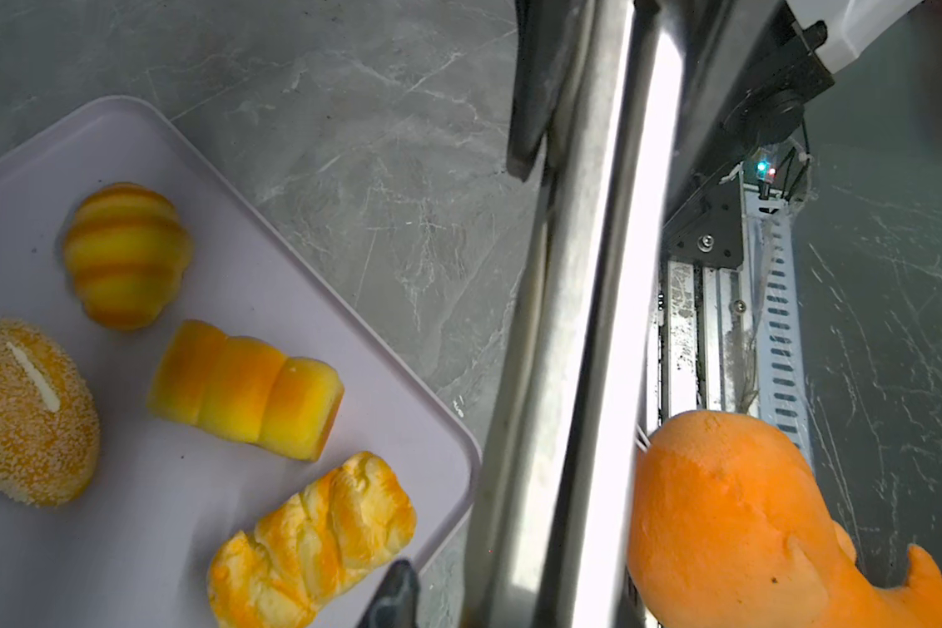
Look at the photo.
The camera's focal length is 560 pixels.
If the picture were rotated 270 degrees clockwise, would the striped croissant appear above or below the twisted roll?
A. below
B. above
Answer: A
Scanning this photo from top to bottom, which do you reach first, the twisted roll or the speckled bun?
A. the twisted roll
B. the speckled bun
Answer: B
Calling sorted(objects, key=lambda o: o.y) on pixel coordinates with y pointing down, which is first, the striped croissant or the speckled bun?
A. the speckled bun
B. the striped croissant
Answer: B
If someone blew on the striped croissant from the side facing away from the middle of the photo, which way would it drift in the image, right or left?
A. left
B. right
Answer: B
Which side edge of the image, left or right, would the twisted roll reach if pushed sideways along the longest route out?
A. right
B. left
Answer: A
